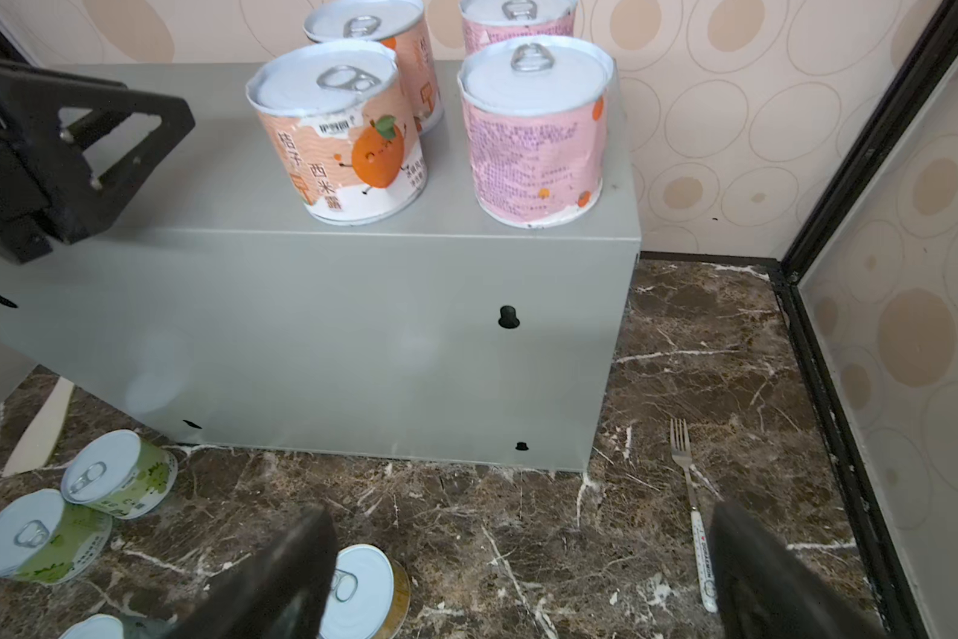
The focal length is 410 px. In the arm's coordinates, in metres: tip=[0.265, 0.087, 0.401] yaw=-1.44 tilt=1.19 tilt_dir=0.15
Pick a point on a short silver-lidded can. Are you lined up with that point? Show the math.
Short silver-lidded can: pixel (507, 10)
Where the gripper would land if lowered straight down: (542, 637)
Offset right in the image ≈ -0.004 m
Offset up in the image ≈ 0.257 m
Image right, in the arm's axes = (cos(yaw), sin(yaw)) = (cos(-1.44), sin(-1.44)) = (0.130, -0.991)
Image up, in the arm's axes = (-sin(yaw), cos(yaw)) = (0.991, 0.130)
Move = offset right × image right + offset up × image up = -0.004 × (0.130, -0.991) + 0.257 × (0.991, 0.130) = (0.254, 0.037) m
New position = tip + move = (0.265, 0.087) + (0.254, 0.037) = (0.519, 0.124) m
Length of the move = √(0.254² + 0.037²) = 0.257 m
Lined up (within 0.02 m)? 0.257 ≥ 0.02, so no
